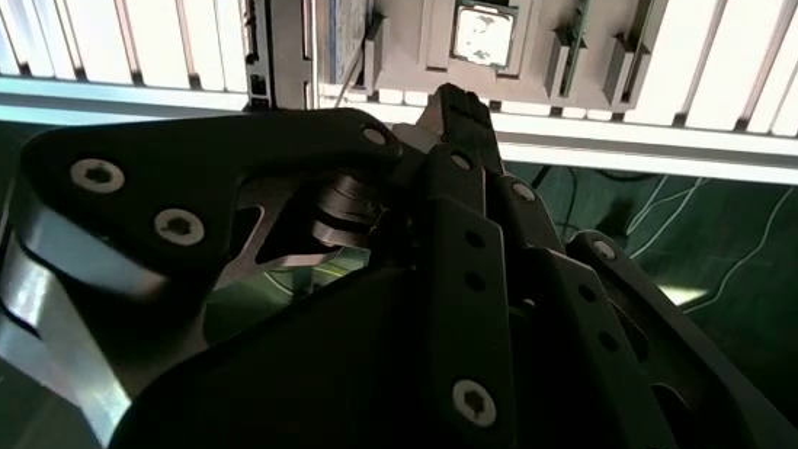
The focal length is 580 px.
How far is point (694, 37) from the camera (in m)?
0.340
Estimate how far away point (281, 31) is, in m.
0.193
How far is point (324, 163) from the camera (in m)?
0.104
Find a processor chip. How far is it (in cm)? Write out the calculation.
Location: (484, 26)
Endpoints: (477, 62), (487, 5)
Size in pixels = sqrt((487 - 477)^2 + (62 - 5)^2) = 58 px
Physical size: about 3.4 cm
Distance = focal length * physical size / size in pixels = 580 * 3.4 / 58 = 34.0 cm
